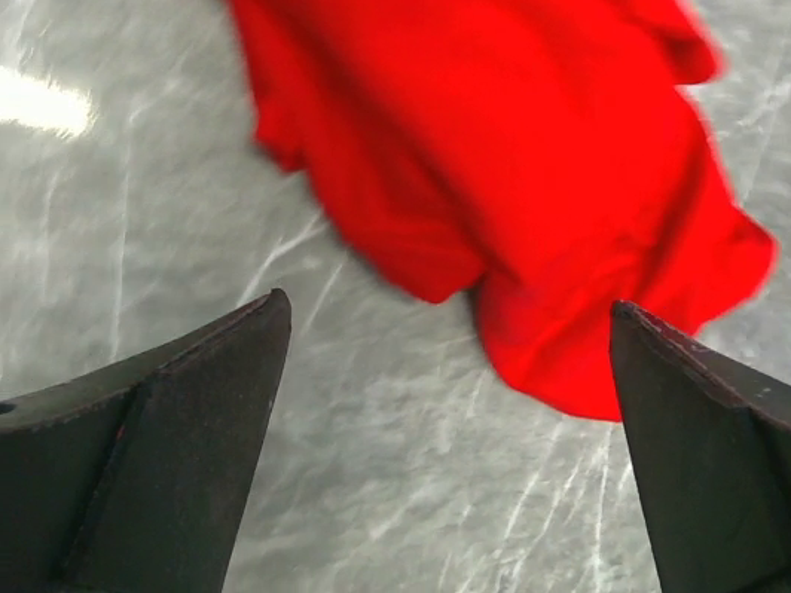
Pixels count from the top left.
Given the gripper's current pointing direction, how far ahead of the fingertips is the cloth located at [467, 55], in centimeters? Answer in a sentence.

The axial distance from the jaws to the cloth located at [467, 55] is 10.9 centimetres.

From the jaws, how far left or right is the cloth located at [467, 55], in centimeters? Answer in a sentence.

Seen from the wrist camera, the cloth located at [467, 55] is offset from the fingertips by 0.3 centimetres to the right.

